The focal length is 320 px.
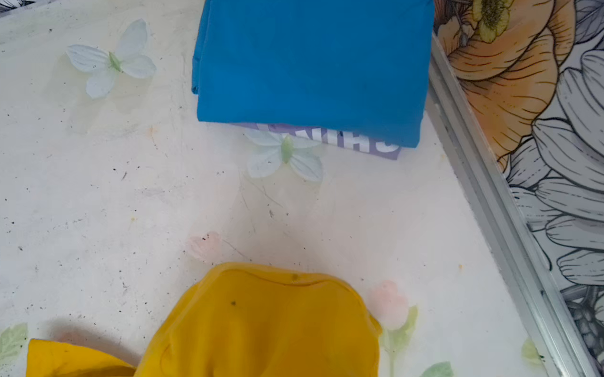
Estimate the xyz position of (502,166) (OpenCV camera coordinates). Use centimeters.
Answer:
(24.4, -2.1, 43.6)

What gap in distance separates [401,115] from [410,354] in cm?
22.7

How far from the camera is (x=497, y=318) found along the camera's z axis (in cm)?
32.7

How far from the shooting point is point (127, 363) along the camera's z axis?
28.3 cm

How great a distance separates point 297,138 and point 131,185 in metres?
0.195

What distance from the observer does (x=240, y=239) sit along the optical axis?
0.335 meters

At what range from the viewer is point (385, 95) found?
36.0 centimetres

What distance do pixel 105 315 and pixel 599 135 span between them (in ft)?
1.623

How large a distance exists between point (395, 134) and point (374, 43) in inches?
3.75

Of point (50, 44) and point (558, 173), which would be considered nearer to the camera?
point (558, 173)

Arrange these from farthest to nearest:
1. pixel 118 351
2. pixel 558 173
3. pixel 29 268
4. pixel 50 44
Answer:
1. pixel 50 44
2. pixel 558 173
3. pixel 29 268
4. pixel 118 351

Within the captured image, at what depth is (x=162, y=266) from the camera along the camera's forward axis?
31.9 centimetres

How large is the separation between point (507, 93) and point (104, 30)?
0.489 m

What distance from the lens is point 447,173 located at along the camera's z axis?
37.9 cm

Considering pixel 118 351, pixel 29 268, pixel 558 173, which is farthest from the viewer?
pixel 558 173

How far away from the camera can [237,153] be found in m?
0.370

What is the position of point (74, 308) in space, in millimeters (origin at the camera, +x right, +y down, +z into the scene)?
(-240, 117, 297)

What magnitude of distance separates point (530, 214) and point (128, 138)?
0.480m

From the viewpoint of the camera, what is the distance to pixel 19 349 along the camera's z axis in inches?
10.98

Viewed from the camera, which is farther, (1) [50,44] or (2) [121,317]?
(1) [50,44]

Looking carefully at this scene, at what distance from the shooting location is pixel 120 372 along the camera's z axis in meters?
0.272

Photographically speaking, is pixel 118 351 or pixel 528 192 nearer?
pixel 118 351

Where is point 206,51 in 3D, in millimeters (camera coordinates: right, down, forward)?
(-106, -135, 362)
